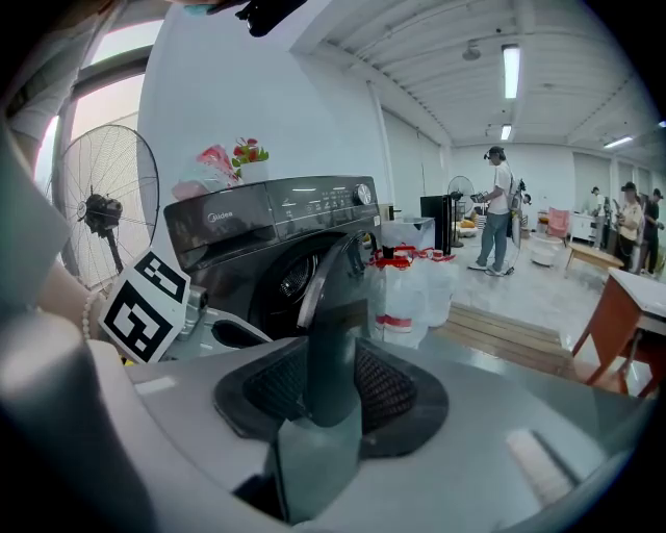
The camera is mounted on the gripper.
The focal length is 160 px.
Of pixel [466, 257] and pixel [329, 119], the camera is farther from pixel [466, 257].
Weighing pixel [365, 153] against pixel [462, 256] for camera distance, the nearer is pixel [365, 153].
Comparing pixel [447, 144] with pixel [395, 238], the object at greater depth is pixel [447, 144].
